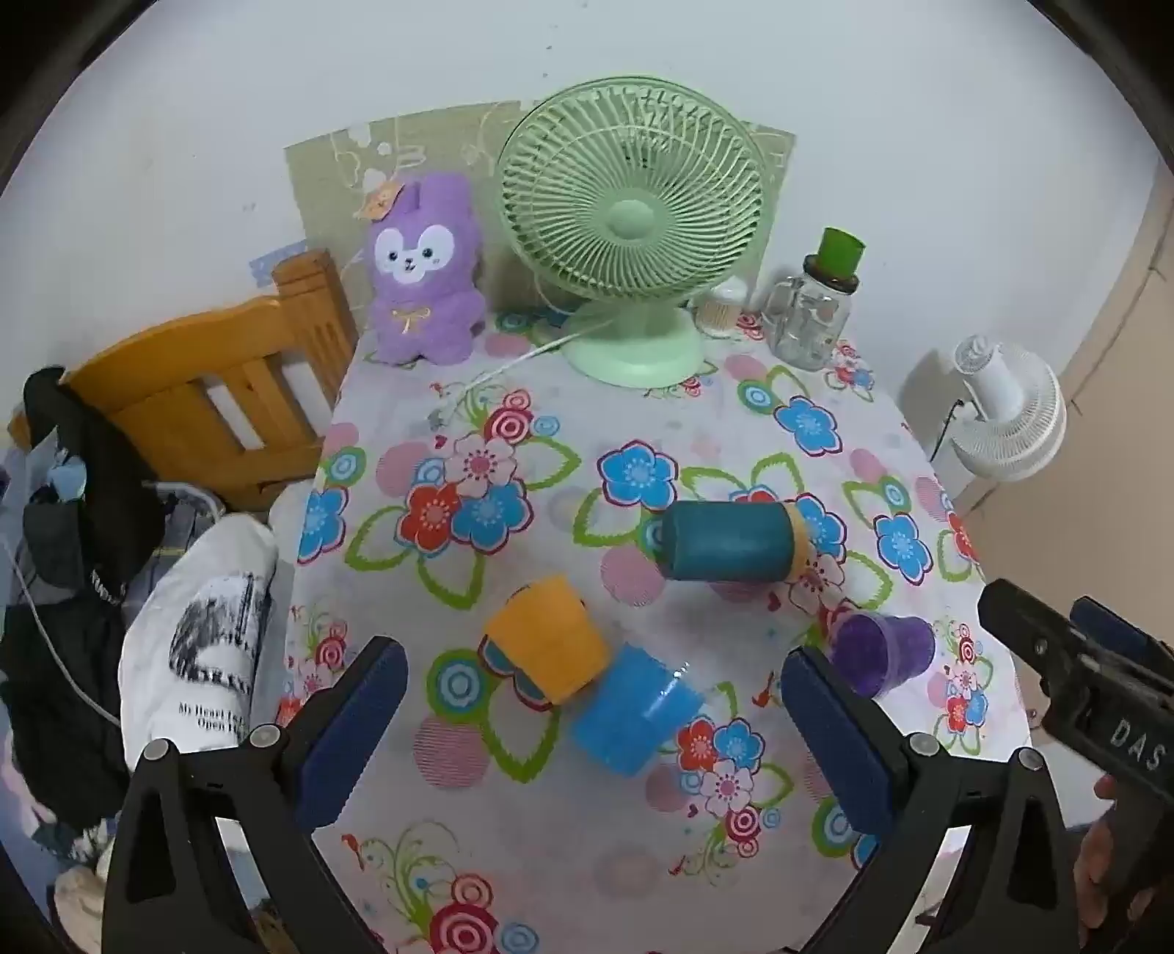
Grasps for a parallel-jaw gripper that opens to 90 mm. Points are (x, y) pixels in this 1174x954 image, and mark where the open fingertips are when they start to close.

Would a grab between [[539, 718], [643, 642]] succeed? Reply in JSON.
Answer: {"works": true}

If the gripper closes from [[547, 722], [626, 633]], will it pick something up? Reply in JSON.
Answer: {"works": true}

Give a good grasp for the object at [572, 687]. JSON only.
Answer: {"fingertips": [[544, 718], [628, 636]]}

